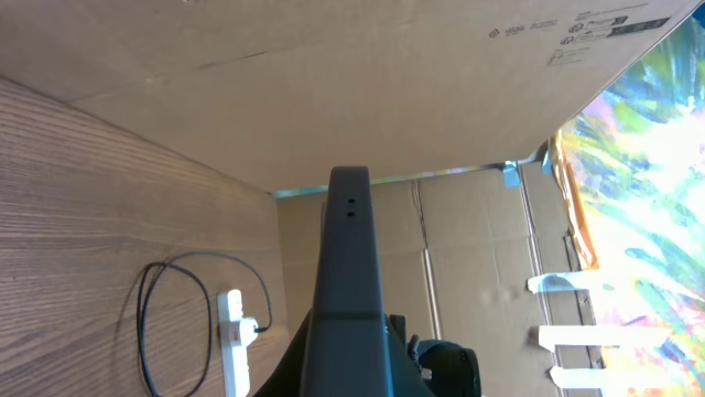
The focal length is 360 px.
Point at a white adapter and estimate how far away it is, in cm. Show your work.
Pixel: (238, 335)
Opposite edges: (220, 344), (251, 342)
Size in the image = √((251 - 220)² + (344 - 342)²) = 31 px
Actual size ≈ 6.0 cm
Depth = focal length × actual size / size in the image = 360 × 6.0 / 31 = 69.7 cm
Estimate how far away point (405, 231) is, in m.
1.063
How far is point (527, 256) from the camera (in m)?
1.001
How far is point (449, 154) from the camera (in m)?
0.902
